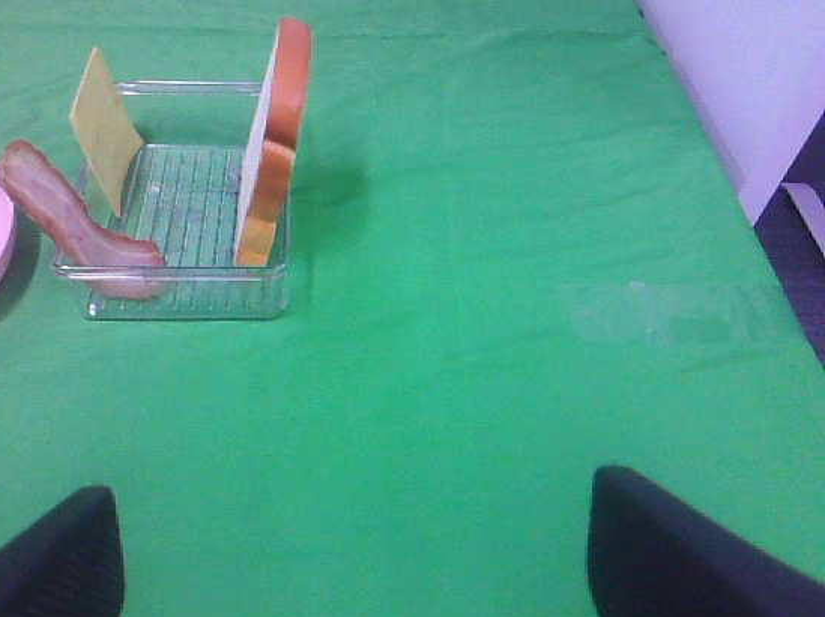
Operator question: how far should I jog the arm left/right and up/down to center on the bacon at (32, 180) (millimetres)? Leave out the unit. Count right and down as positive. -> (-166, -2)
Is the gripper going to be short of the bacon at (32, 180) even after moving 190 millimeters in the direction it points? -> Yes.
